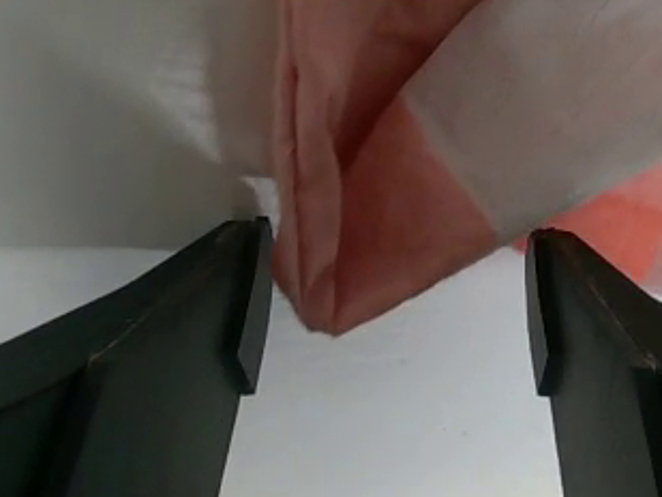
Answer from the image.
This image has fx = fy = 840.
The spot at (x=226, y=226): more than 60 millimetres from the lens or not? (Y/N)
Y
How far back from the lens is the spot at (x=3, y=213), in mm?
133 millimetres
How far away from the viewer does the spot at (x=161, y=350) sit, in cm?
10.6 centimetres
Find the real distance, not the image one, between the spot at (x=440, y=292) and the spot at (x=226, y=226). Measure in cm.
5.4 centimetres
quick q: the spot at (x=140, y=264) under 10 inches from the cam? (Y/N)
Y
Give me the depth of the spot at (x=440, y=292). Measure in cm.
17.7 centimetres
